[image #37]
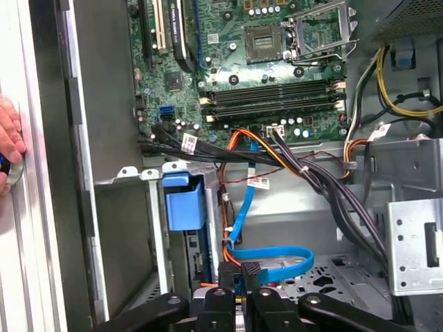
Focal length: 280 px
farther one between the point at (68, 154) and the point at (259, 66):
The point at (259, 66)
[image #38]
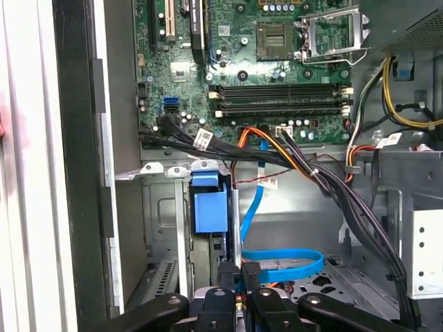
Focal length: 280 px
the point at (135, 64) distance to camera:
308 millimetres
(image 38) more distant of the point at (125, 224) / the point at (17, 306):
The point at (17, 306)
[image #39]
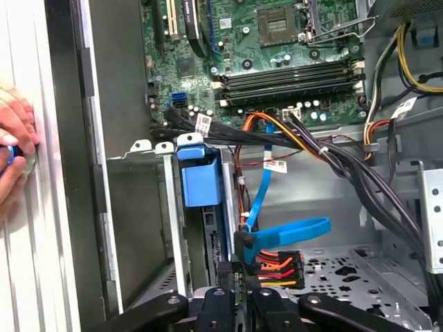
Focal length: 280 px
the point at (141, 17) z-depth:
332 millimetres
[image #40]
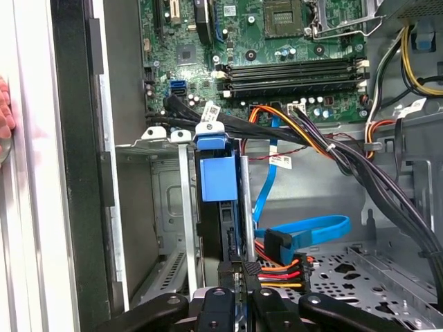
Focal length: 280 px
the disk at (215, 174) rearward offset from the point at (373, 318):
70 millimetres
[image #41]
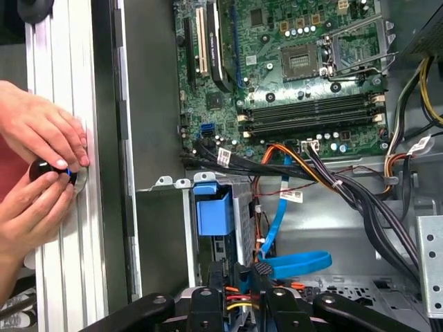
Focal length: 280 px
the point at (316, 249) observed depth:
335 millimetres
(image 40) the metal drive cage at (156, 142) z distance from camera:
178 millimetres
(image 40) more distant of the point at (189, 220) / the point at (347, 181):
The point at (347, 181)
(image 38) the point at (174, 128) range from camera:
259 millimetres
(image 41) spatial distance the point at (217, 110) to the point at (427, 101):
225 millimetres
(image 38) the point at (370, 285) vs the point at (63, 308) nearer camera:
The point at (370, 285)
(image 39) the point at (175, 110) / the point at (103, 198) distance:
128 millimetres
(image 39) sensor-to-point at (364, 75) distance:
282 millimetres
